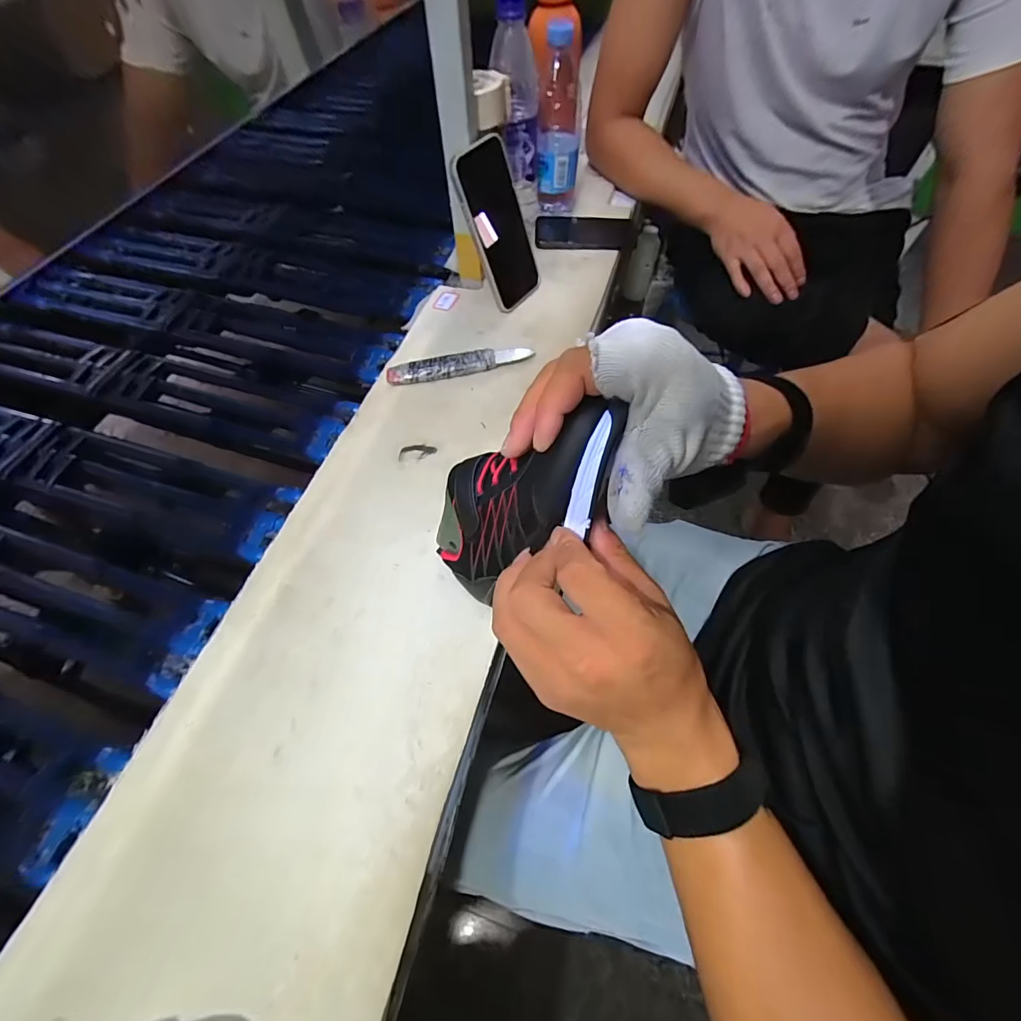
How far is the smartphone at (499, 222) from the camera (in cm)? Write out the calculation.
Edge pixels: (472, 144), (518, 305)
Actual size across the line of sight: about 19.4 cm
Size in pixels = sqrt((518 - 472)^2 + (305 - 144)^2) = 167 px
Focal length: about 430 px
Distance from the camera = focal length * actual size / size in pixels = 430 * 19.4 / 167 = 50.0 cm
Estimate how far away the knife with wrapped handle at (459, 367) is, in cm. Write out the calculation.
Edge pixels: (385, 377), (534, 353)
Actual size across the line of sight: about 17.3 cm
Size in pixels = sqrt((534 - 385)^2 + (377 - 353)^2) = 151 px
Distance from the camera = focal length * actual size / size in pixels = 430 * 17.3 / 151 = 49.3 cm
